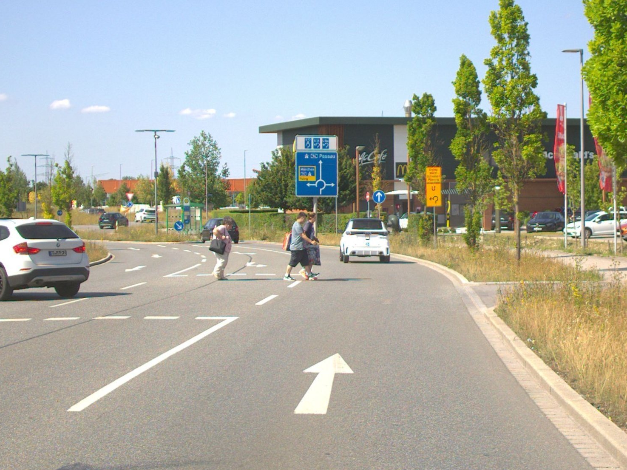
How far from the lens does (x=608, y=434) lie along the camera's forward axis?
31.7ft

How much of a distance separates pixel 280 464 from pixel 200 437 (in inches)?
45.5

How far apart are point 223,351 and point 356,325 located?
14.0ft

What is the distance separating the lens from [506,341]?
702 inches

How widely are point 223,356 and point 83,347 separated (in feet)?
6.40

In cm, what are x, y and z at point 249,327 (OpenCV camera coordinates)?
(-86, 124, 1968)

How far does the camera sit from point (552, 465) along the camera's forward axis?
8887 mm

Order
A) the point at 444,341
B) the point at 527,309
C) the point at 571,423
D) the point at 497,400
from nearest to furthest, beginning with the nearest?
the point at 571,423, the point at 497,400, the point at 444,341, the point at 527,309

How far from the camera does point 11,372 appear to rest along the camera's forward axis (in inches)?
561

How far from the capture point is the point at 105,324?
20.2 m

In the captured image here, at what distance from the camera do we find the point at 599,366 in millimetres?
12045

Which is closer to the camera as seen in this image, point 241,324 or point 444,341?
point 444,341

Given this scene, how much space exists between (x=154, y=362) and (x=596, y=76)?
18.4 feet

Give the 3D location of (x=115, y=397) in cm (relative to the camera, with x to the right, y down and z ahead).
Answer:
(-165, 135, 1217)

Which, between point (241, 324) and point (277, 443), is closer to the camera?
point (277, 443)

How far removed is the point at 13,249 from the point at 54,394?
15523 millimetres

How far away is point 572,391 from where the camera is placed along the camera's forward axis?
38.7ft

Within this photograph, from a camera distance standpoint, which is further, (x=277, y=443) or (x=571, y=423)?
(x=571, y=423)

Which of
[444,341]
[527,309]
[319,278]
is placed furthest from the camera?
[319,278]

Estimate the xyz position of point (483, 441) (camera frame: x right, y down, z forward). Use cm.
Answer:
(113, 137, 972)

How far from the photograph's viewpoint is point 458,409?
11.5 m

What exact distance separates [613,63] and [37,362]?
6674 millimetres

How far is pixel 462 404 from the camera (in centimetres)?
1183
